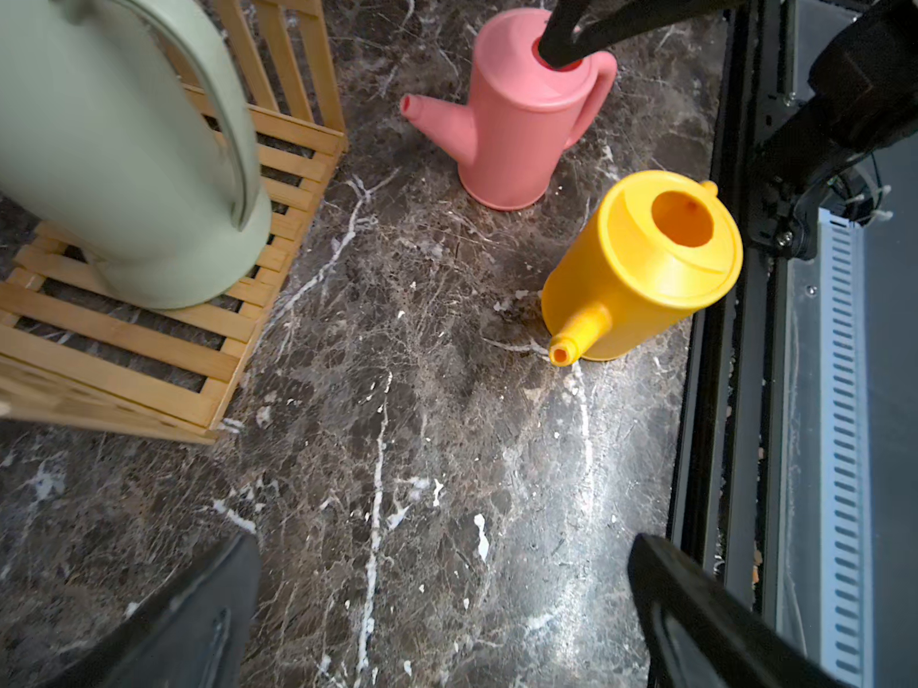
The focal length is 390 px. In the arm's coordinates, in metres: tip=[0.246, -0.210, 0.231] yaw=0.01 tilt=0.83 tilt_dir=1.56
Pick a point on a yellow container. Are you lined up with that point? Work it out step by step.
Yellow container: at (652, 261)
Going straight down, the gripper lands at: (434, 508)
Offset right in the picture ~ 0.130 m
Offset up in the picture ~ 0.134 m
Picture right, in the arm's axes = (cos(yaw), sin(yaw)) = (cos(0.01), sin(0.01)) = (1.000, 0.010)
Picture up, in the arm's axes = (-sin(yaw), cos(yaw)) = (-0.010, 1.000)
Move = offset right * picture right + offset up * picture up = 0.130 * (1.000, 0.010) + 0.134 * (-0.010, 1.000) = (0.129, 0.135) m
New position = tip + move = (0.246, -0.210) + (0.129, 0.135) = (0.375, -0.075) m
Length of the move = sqrt(0.129**2 + 0.135**2) = 0.187 m
Lined up (within 0.02 m)? 0.187 >= 0.02, so no
